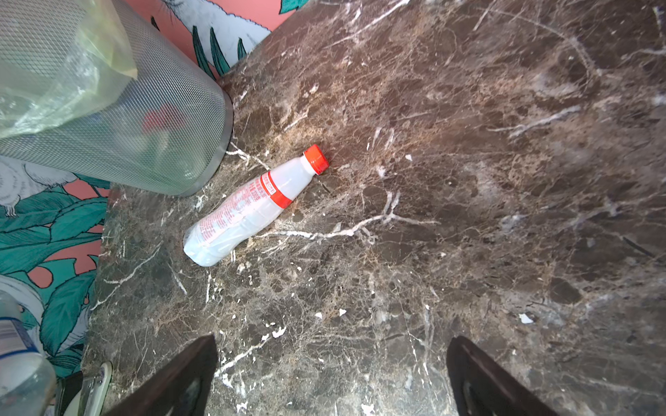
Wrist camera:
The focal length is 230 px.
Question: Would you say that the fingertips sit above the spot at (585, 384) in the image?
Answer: yes

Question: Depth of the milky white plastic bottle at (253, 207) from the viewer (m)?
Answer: 0.268

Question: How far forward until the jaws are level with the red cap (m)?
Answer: 0.207

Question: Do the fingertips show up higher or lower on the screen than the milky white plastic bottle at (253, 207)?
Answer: lower

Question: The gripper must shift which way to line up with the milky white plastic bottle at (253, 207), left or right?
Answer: left

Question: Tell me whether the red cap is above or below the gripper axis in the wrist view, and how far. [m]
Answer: up by 0.026

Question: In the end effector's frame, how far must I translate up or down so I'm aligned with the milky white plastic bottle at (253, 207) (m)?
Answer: down by 0.025

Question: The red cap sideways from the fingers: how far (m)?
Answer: left by 0.016

